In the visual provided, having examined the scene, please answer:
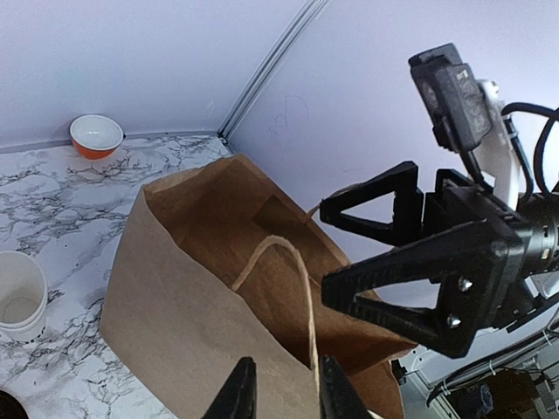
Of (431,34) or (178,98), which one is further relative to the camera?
(178,98)

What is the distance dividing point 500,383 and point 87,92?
3453 mm

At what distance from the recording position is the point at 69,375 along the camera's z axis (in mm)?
281

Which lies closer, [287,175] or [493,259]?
[493,259]

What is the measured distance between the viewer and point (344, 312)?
0.423 ft

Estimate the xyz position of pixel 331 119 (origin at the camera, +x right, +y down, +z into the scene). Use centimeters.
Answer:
(11.9, -24.6, 72.3)

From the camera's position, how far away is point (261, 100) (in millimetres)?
831

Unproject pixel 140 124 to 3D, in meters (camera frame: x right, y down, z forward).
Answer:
(-0.364, -0.229, 0.659)

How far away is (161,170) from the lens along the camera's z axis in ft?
2.073

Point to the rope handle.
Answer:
(279, 240)

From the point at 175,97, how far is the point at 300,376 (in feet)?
2.289

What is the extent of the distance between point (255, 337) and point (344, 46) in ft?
2.346

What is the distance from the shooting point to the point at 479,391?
1963 mm

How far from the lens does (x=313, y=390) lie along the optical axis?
0.561ft

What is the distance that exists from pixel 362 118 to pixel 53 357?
76.8 centimetres

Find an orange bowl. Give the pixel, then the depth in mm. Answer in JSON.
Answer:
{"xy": [97, 135], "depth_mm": 535}

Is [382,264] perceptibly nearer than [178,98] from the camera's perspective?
Yes

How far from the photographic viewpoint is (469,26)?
0.473 m

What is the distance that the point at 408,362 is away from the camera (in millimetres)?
478
